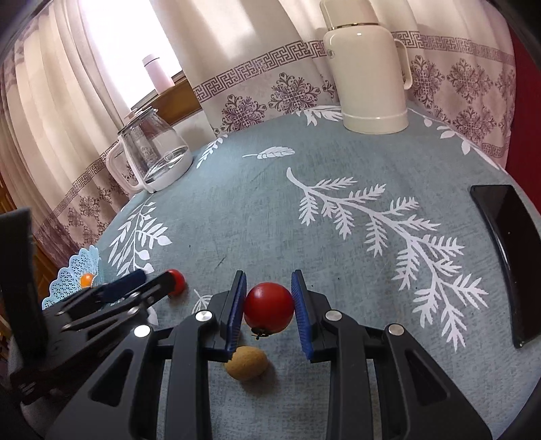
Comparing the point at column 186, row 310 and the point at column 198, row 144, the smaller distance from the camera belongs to the point at column 186, row 310.
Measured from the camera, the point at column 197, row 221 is 0.276 metres away.
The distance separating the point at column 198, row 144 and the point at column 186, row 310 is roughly 0.592 metres.
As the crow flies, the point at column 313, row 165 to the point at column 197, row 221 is 0.174 metres.
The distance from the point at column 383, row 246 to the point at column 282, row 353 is 0.113 metres.
